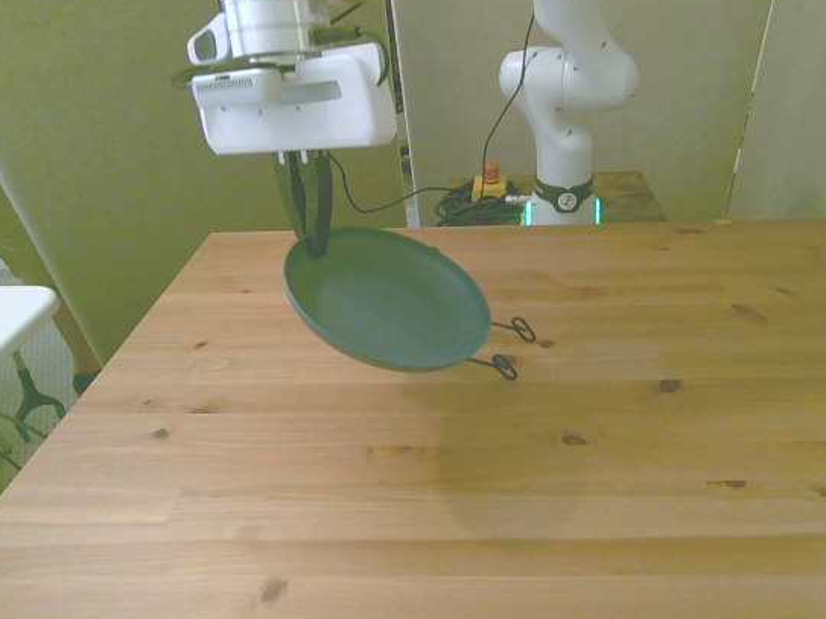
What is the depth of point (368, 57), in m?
0.479
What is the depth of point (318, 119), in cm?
50.2
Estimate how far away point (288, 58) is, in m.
0.495
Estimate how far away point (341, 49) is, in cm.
47.6
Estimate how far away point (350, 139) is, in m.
0.495
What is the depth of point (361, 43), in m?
0.479
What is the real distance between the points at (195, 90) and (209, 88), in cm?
1.4
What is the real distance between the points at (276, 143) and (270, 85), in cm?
4.9
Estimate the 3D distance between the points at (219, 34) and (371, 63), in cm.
13.3
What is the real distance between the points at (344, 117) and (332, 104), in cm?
1.6
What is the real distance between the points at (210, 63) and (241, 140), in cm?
6.9
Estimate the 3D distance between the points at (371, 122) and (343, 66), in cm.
4.9
